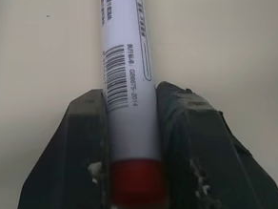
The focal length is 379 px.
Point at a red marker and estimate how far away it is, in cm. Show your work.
Pixel: (125, 38)
Endpoints: (102, 35), (148, 31)
Apparent size = sqrt((148 - 102)^2 + (35 - 31)^2) = 46 px
True size: about 1.3 cm
Distance from the camera = focal length * true size / apparent size = 379 * 1.3 / 46 = 10.7 cm
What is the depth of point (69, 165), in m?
0.066
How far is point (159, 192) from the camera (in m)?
0.082
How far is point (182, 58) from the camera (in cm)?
11.7
